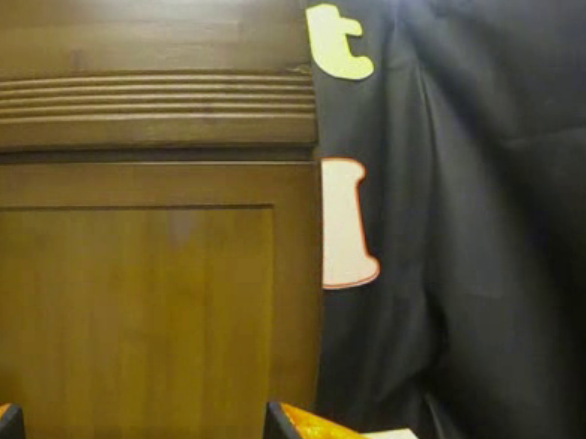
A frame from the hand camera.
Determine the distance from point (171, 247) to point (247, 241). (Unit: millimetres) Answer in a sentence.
I get 48 mm.
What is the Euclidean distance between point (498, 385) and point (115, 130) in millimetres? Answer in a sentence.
I'd say 811 mm.
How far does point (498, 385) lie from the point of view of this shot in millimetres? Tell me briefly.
About 775 mm.
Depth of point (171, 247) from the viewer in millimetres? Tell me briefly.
290 mm or so.
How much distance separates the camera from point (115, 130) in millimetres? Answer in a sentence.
I'd say 283 mm.
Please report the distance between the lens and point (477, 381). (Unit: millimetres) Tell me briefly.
Somewhere near 817 mm.
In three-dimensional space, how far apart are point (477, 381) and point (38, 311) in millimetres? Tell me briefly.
Around 807 mm, point to point.
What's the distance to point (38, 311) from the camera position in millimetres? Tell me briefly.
Looks like 269 mm.
